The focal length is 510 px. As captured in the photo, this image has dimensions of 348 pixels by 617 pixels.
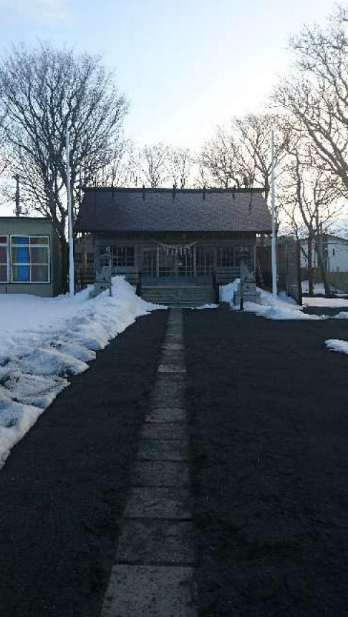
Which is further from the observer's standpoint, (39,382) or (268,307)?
(268,307)

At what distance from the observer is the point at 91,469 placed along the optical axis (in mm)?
3334

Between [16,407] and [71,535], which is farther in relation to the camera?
[16,407]

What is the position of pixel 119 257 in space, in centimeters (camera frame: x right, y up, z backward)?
(-317, 300, -2969)

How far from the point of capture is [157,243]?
2913cm

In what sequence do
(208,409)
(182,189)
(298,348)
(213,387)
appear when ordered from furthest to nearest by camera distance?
1. (182,189)
2. (298,348)
3. (213,387)
4. (208,409)

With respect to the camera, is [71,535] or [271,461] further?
[271,461]

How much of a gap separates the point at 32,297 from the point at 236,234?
11.9 m

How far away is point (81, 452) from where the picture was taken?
3663 mm

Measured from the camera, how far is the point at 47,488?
3039mm

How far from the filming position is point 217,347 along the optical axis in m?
9.34

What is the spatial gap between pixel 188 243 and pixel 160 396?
24327mm

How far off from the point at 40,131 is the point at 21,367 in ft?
91.9

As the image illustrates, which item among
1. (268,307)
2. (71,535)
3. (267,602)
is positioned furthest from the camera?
(268,307)

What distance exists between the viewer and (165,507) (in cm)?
275

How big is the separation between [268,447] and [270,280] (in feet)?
87.7

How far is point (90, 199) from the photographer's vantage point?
30.3 m

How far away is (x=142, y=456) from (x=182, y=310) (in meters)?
17.6

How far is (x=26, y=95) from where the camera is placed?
1191 inches

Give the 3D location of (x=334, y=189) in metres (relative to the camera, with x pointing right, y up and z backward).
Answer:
(10.24, 7.63, -31.67)

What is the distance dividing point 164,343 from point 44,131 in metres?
24.9

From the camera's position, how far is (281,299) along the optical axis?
25.9 metres

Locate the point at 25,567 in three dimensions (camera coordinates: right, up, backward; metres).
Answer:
(-0.62, -1.07, -2.17)
